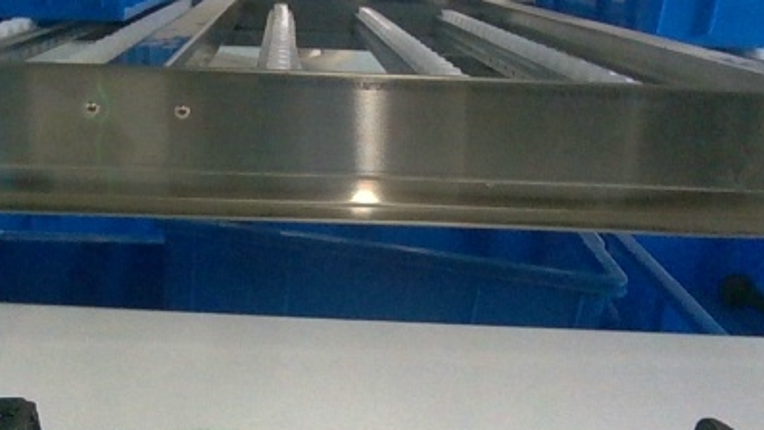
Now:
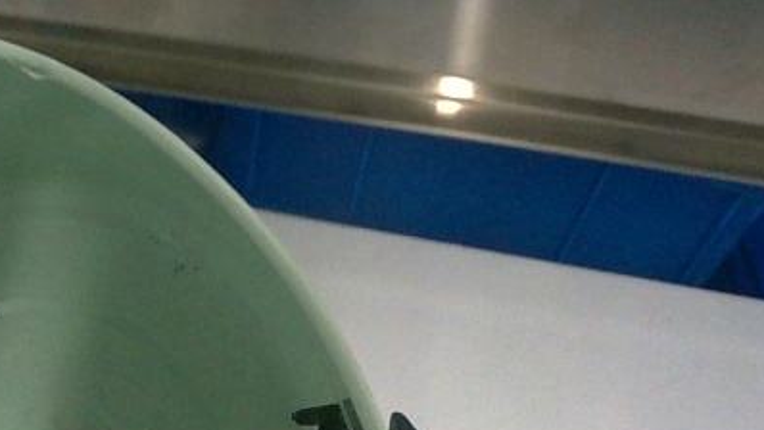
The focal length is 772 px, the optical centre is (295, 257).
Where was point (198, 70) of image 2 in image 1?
[159, 193]
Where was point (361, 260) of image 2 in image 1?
[293, 336]
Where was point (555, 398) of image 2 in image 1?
[455, 404]
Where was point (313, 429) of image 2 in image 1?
on the gripper
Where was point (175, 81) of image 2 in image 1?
[142, 204]
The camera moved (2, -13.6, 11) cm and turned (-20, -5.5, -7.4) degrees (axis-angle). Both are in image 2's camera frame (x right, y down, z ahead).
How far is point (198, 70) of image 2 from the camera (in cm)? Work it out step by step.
Same point in image 1: (159, 193)
Lens distortion: small
With the camera's turn undone = (159, 193) rotated by (20, 5.5, 7.4) degrees = (254, -110)
Parallax in y = -110 - 70 = -180 px
Pixels from centre = -110 - 257 = -367 px
Depth = (focal length * move down - pixels from centre * move ahead) / parallax = (772 * (-13.6) - (-367) * 11) / (-180) = (-10499.2 - (-4037)) / (-180) = -6462.2 / (-180) = 35.9 cm
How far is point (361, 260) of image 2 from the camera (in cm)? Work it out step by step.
Same point in image 1: (293, 336)
Lens distortion: small
With the camera's turn undone = (293, 336) rotated by (20, 5.5, 7.4) degrees = (376, 67)
Parallax in y = 67 - 260 = -193 px
Pixels from centre = 67 - 257 = -190 px
Depth = (focal length * move down - pixels from centre * move ahead) / parallax = (772 * (-13.6) - (-190) * 11) / (-193) = (-10499.2 - (-2090)) / (-193) = -8409.2 / (-193) = 43.6 cm
